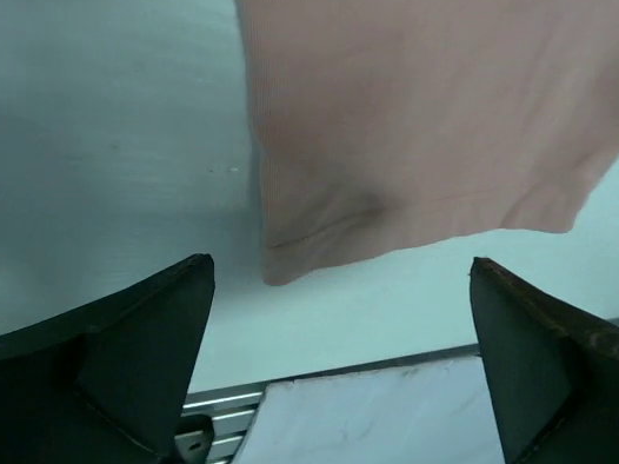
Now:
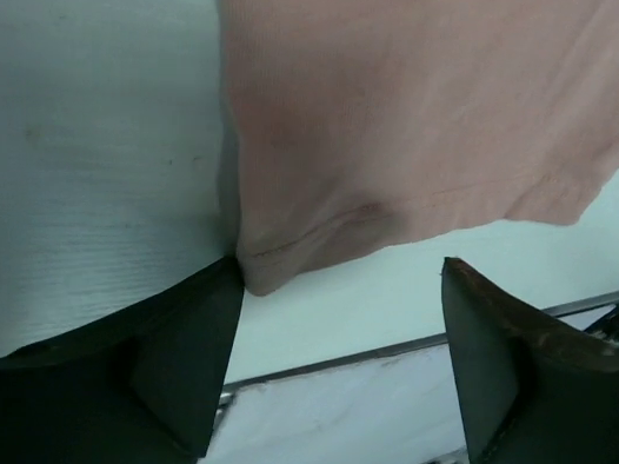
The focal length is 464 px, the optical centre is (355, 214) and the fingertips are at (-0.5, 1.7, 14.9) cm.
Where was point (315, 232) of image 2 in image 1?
[325, 230]
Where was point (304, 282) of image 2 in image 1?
[322, 278]
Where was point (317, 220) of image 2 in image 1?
[326, 220]
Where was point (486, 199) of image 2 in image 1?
[481, 207]
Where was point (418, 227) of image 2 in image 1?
[419, 233]
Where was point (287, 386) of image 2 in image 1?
[312, 388]
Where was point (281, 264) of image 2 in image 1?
[297, 257]
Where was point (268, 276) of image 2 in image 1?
[286, 267]
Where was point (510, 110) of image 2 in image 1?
[487, 128]
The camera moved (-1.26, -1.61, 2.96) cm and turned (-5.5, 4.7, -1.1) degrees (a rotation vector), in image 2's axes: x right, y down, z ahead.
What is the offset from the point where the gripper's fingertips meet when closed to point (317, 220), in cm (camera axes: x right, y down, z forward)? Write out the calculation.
Match in image 1: (326, 220)
Lens distortion: small
Corrected for the turn = (326, 220) rotated by (5.5, -4.7, 1.1) degrees = (288, 174)
Disparity in y = 174 - 220 = -46 px
Pixels from centre = 174 - 214 = -40 px
Depth = (focal length * move down - pixels from centre * move ahead) / disparity = (464 * (-1.61) - (-40) * 2.96) / (-46) = (-747.04 - (-118.4)) / (-46) = -628.64 / (-46) = 13.7 cm
Right of the camera = (x - centre x) * depth / focal length = (317 - 355) * 13.7 / 464 = -1.1 cm
Down from the camera = (y - centre y) * depth / focal length = (220 - 214) * 13.7 / 464 = 0.2 cm
Offset = (right, down, depth) - fingertips = (-1.1, 0.2, 13.7) - (-0.5, 1.7, 14.9) = (-0.6, -1.5, -1.2) cm
Is that point where the fingertips would close? no
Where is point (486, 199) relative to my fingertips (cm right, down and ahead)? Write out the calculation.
Match in image 1: (481, 207)
Lens distortion: small
Corrected for the turn = (481, 207) rotated by (5.5, -4.7, 1.1) degrees = (442, 165)
Disparity in x = 442 - 486 = -44 px
Pixels from centre = 442 - 355 = 87 px
Depth = (focal length * move right - pixels from centre * move ahead) / disparity = (464 * (-1.26) - 87 * 2.96) / (-44) = (-584.64 - 257.52) / (-44) = -842.16 / (-44) = 19.1 cm
Right of the camera = (x - centre x) * depth / focal length = (486 - 355) * 19.1 / 464 = 5.4 cm
Down from the camera = (y - centre y) * depth / focal length = (199 - 214) * 19.1 / 464 = -0.6 cm
Offset = (right, down, depth) - fingertips = (5.4, -0.6, 19.1) - (-0.5, 1.7, 14.9) = (5.9, -2.3, 4.2) cm
Is that point where the fingertips would close? no
